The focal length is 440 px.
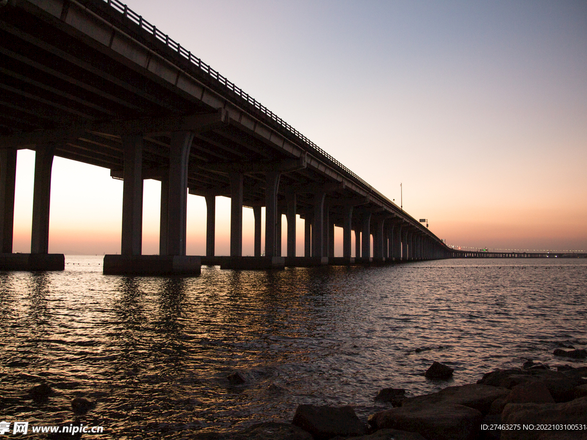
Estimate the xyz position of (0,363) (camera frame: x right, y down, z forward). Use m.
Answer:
(-5.62, 2.75, 8.42)

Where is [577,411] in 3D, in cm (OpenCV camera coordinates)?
(332, 224, 509)

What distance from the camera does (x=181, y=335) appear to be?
11642 millimetres

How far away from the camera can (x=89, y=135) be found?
40907 millimetres

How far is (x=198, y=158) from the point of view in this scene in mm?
54598

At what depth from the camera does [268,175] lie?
56.4 m

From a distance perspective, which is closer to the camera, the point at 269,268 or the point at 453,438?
the point at 453,438

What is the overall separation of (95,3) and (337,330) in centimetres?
2396

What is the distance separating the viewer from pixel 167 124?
37.8 m

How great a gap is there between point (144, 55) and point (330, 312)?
2185 centimetres

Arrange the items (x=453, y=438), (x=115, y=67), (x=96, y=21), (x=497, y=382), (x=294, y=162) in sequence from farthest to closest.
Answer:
(x=294, y=162) > (x=115, y=67) > (x=96, y=21) > (x=497, y=382) > (x=453, y=438)

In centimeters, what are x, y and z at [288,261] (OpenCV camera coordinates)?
(-81, 665, 6938)

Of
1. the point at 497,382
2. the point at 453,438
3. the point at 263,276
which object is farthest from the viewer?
the point at 263,276

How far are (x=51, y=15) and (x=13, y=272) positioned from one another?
26082mm

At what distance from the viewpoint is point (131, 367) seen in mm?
8322

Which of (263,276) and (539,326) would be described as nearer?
(539,326)

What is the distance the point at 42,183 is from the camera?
4317cm

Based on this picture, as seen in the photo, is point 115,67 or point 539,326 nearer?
point 539,326

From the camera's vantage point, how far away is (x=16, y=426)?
5521mm

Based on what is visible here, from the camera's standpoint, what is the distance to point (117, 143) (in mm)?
45369

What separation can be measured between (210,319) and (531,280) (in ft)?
132

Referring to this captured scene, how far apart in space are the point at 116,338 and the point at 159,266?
1057 inches

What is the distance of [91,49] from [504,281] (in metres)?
40.9
